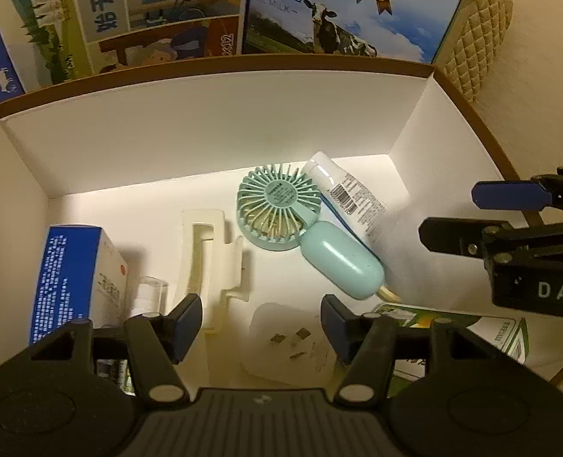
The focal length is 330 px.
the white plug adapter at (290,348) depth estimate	19.2 cm.
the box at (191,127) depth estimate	22.3 cm.
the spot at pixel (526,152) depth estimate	61.0 cm.
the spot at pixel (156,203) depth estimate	25.5 cm.
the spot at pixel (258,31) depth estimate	33.4 cm.
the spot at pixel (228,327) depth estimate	21.9 cm.
